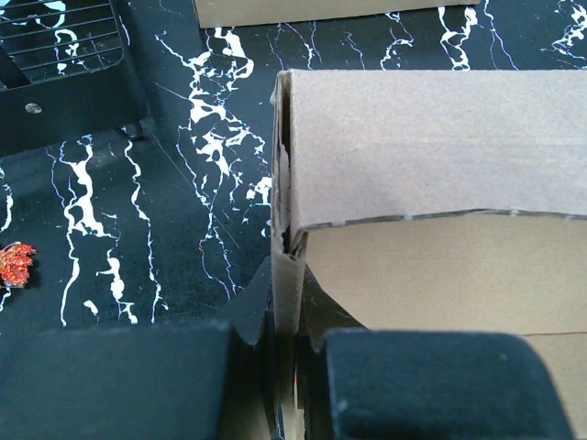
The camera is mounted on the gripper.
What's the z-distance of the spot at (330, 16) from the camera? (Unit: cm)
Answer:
31.6 centimetres
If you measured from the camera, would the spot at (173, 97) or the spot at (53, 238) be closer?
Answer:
The spot at (53, 238)
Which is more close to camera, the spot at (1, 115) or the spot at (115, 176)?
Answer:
The spot at (1, 115)
